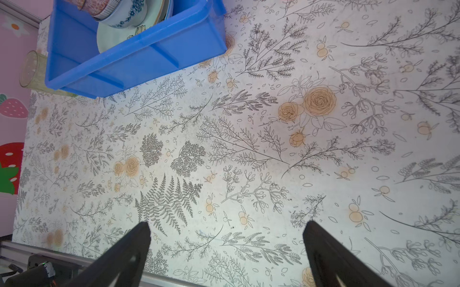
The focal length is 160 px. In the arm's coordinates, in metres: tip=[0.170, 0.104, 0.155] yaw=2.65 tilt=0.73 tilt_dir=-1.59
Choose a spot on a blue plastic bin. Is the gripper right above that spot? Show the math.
Blue plastic bin: at (184, 40)
Where the gripper would land: (264, 194)
Gap right in the image: about -0.098 m
Gap up in the image: about 0.213 m
Image right, in the arm's axes = (cos(yaw), sin(yaw)) = (cos(2.65), sin(2.65)) = (-0.882, 0.472)
Image up, in the arm's axes = (-sin(yaw), cos(yaw)) = (-0.472, -0.882)
Move = gap right * image right + gap up * image up = -0.098 * (-0.882, 0.472) + 0.213 * (-0.472, -0.882) = (-0.014, -0.234) m
Target = tip + move = (0.170, 0.104) + (-0.014, -0.234) = (0.156, -0.130) m
Length of the move = sqrt((-0.014)^2 + (-0.234)^2) = 0.234 m
Lined up (within 0.02 m)? 0.234 >= 0.02, so no
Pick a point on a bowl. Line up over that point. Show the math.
Bowl: at (128, 14)
Where the gripper would land: (264, 194)
Gap right in the image: about -0.205 m
Gap up in the image: about 0.281 m
Image right, in the arm's axes = (cos(yaw), sin(yaw)) = (cos(2.65), sin(2.65)) = (-0.882, 0.472)
Image up, in the arm's axes = (-sin(yaw), cos(yaw)) = (-0.472, -0.882)
Move = gap right * image right + gap up * image up = -0.205 * (-0.882, 0.472) + 0.281 * (-0.472, -0.882) = (0.048, -0.345) m
Target = tip + move = (0.170, 0.104) + (0.048, -0.345) = (0.218, -0.241) m
Length of the move = sqrt(0.048^2 + (-0.345)^2) = 0.348 m
Already lined up (within 0.02 m)? 0.348 >= 0.02, so no
